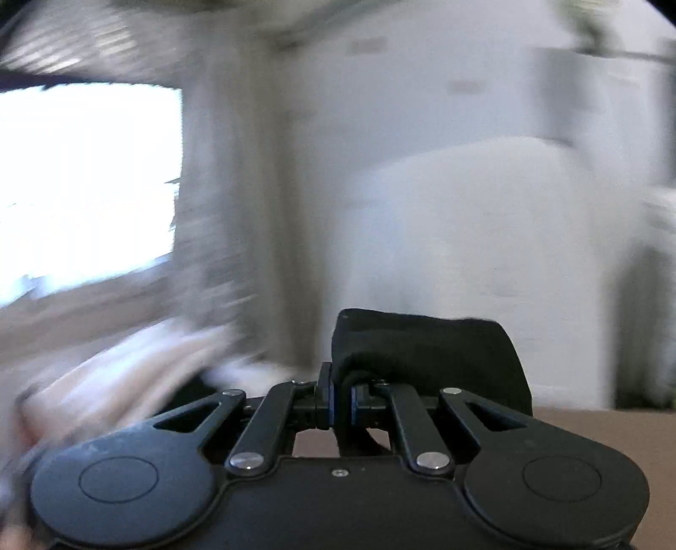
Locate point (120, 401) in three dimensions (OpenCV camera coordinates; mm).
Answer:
(-371, 179, 402)

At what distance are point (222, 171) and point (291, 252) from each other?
0.473 m

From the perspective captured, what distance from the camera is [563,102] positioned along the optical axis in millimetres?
719

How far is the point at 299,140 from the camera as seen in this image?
136.7 cm

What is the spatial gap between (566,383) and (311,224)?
1201 mm

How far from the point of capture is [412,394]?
89 mm

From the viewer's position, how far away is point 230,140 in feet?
3.774

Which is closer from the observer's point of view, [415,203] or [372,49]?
[415,203]

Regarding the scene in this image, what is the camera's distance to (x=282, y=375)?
2.612 feet

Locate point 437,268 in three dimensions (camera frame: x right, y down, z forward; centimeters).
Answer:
(23.4, -6.3, 76.0)

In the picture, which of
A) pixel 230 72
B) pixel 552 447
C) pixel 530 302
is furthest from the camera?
pixel 230 72

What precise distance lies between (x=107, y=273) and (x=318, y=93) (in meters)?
1.222

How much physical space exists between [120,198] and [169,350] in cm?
99.5

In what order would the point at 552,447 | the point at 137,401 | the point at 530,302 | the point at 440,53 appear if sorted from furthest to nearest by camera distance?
the point at 440,53 → the point at 530,302 → the point at 137,401 → the point at 552,447

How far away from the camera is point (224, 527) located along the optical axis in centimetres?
3.6

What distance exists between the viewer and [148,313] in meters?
1.063

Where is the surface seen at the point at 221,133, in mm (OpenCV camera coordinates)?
(-520, -679, 1141)

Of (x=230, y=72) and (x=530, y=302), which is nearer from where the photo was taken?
(x=530, y=302)

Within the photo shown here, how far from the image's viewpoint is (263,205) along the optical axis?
1.277 meters

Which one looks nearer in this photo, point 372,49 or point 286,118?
point 372,49

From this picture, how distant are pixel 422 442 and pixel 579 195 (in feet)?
2.777

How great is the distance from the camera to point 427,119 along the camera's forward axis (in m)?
1.025

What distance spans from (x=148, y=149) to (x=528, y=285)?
161.0 centimetres
